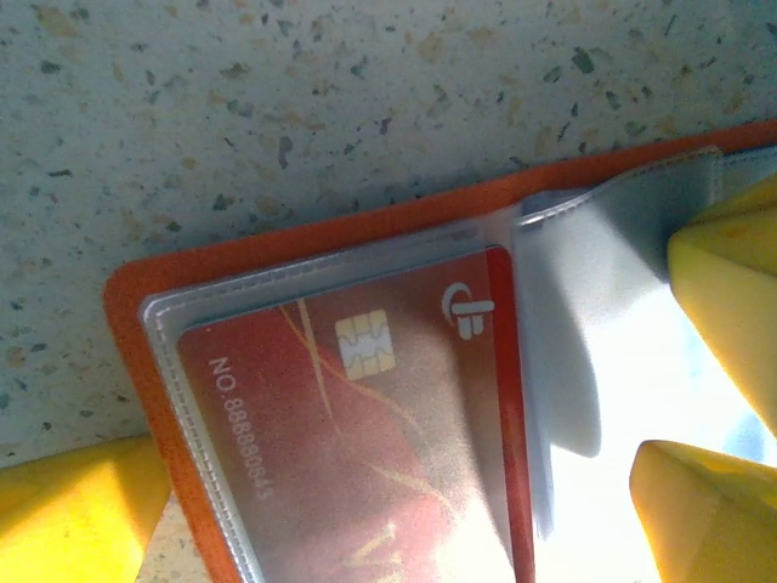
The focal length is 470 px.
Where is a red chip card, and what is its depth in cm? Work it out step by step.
Position in the image: (359, 406)
Edge pixels: (210, 437), (522, 414)
Span in the image = √((522 - 210)² + (437 - 414)²) = 313 px
Real span ≈ 5.7 cm
Depth = focal length × real span / span in the image = 470 × 5.7 / 313 = 8.6 cm
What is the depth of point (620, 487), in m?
0.11
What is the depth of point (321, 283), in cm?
7.4
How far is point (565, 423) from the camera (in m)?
0.10
